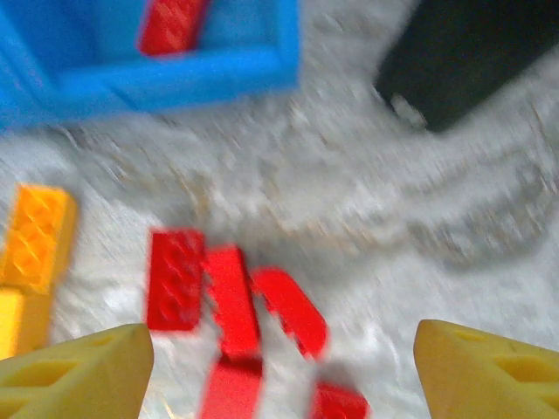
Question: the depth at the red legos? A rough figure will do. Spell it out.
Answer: Eight inches.

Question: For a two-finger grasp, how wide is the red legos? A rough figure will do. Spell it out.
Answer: One inch.

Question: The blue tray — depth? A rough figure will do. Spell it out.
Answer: Eight inches.

